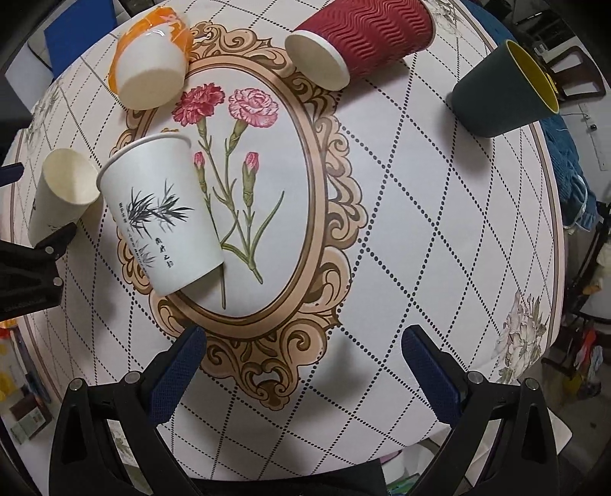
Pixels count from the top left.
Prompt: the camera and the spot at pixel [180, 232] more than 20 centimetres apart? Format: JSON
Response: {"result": false}

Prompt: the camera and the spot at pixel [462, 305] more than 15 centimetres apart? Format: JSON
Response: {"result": true}

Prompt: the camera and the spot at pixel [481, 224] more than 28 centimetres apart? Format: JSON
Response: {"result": false}

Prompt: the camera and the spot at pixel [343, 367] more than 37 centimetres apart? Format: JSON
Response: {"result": false}

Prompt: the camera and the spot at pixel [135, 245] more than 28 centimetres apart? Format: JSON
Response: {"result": false}

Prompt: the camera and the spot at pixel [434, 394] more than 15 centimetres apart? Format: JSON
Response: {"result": false}

